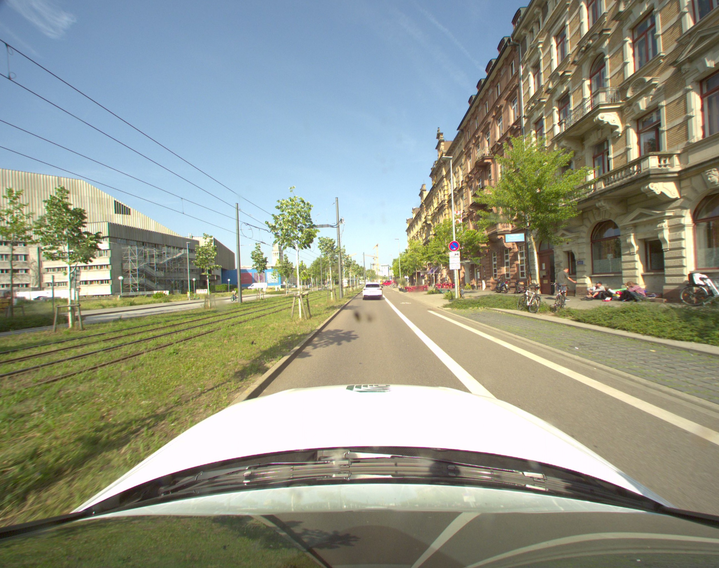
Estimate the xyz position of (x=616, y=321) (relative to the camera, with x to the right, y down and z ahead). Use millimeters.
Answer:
(6472, 1002, 6903)

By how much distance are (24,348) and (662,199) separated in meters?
22.1

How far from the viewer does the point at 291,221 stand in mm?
11128

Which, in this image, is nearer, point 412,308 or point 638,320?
point 638,320

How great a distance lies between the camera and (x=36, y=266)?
2214 inches

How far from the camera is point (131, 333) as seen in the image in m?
10.3

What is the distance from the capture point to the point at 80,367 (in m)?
5.59

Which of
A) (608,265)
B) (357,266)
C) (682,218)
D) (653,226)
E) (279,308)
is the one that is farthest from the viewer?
(357,266)

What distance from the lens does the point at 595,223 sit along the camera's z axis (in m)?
14.0

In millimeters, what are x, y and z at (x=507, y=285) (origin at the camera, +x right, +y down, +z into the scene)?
(11094, 247, 20897)

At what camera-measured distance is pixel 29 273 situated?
56584mm

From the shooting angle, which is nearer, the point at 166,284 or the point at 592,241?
the point at 592,241

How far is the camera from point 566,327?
7.78 metres

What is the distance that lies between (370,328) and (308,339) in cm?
261

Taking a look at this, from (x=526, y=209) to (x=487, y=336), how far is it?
22.0ft

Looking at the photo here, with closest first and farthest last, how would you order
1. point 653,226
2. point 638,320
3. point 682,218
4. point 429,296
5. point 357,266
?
point 638,320 → point 682,218 → point 653,226 → point 429,296 → point 357,266

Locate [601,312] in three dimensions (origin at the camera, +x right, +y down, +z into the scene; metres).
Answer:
(6.86, 0.85, 7.79)

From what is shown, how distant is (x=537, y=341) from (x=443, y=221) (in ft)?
54.3

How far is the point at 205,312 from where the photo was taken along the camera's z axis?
17.5 m

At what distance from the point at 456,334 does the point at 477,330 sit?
3.30 ft

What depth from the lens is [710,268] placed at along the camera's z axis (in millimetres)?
9326

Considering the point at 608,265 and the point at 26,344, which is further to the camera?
the point at 608,265

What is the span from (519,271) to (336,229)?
53.8ft
